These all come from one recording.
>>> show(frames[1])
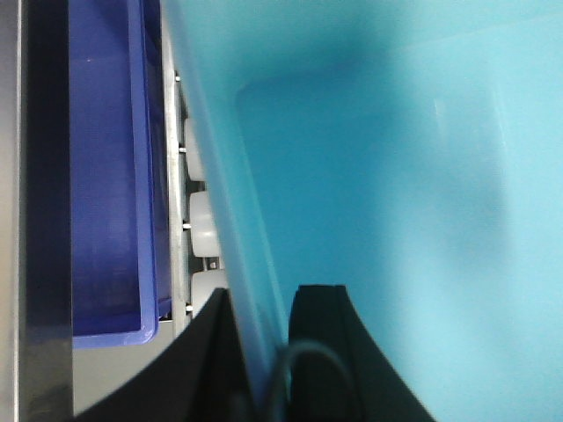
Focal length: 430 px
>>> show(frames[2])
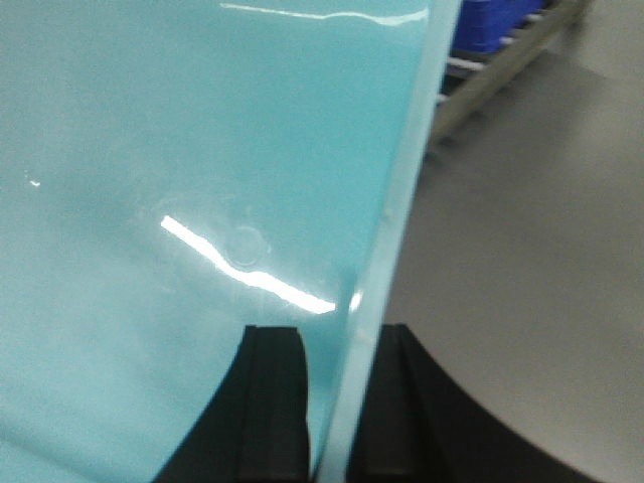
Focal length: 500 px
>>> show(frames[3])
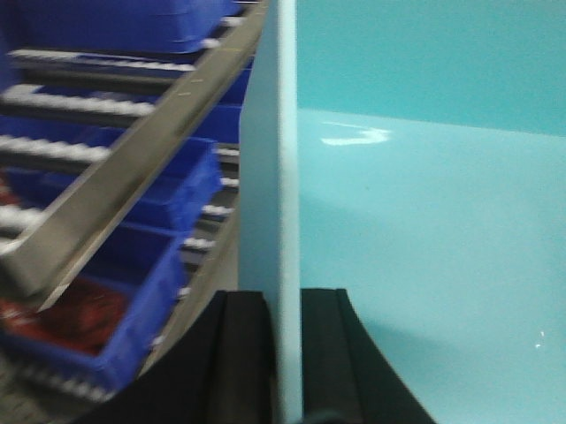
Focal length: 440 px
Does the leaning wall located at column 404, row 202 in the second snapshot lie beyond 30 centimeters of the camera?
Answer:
no
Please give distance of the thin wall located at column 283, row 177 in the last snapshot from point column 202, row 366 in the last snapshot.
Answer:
4.8 centimeters
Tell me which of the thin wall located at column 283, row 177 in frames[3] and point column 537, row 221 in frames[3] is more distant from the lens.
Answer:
point column 537, row 221 in frames[3]
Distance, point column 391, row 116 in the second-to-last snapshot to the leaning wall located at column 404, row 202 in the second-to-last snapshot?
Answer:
7.5 centimeters
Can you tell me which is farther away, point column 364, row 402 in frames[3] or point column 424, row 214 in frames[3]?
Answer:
point column 424, row 214 in frames[3]
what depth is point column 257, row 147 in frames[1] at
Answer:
19.1 centimeters
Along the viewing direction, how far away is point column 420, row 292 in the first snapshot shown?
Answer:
18.7 centimeters
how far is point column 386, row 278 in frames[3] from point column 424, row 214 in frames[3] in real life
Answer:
4.0 centimeters
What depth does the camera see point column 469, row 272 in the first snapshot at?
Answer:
18.9 centimeters
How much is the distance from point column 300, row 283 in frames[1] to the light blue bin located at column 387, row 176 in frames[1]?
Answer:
6.0 centimeters
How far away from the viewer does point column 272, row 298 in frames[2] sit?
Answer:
17.2 centimeters
